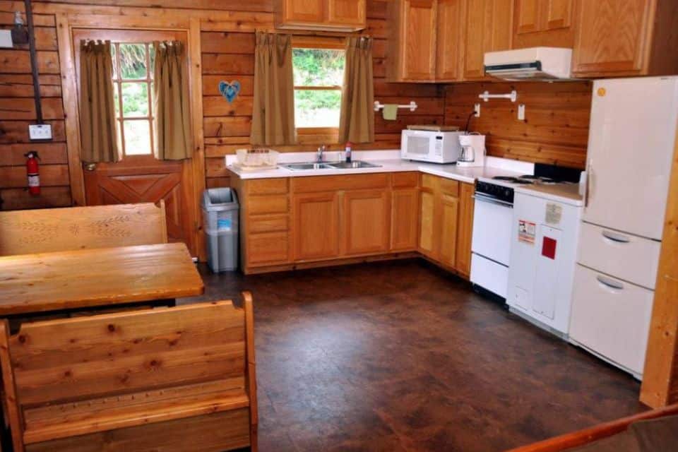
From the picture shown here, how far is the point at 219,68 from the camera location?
4.96 m

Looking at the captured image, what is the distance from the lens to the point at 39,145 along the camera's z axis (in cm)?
460

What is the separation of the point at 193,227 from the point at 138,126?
0.97 metres

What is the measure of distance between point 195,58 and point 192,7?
398 mm

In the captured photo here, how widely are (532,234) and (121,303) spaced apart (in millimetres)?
2632

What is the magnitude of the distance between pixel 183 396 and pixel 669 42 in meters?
3.10

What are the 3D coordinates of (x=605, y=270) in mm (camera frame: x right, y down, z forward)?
(1479, 245, 3287)

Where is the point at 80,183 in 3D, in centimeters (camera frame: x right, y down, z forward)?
(-208, -34, 477)

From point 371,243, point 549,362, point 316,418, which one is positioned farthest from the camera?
point 371,243

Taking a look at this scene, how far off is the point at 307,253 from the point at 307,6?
203 centimetres

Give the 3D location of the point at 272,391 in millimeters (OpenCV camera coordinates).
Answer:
(-336, 842, 3012)

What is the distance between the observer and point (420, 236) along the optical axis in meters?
5.31

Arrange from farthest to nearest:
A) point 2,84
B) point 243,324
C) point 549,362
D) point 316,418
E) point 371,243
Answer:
point 371,243 > point 2,84 > point 549,362 > point 316,418 > point 243,324

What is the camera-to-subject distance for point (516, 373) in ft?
10.6

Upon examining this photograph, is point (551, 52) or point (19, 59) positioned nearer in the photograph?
point (551, 52)

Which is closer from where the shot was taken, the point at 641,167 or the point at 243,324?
the point at 243,324

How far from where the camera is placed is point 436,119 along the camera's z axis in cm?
586

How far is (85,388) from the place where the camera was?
1718 mm

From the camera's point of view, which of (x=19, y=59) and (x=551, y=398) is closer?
(x=551, y=398)

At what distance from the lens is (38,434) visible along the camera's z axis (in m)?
1.68

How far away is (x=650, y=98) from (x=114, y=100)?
3821mm

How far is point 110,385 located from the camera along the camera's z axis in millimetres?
1737

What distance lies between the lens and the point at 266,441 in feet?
8.45
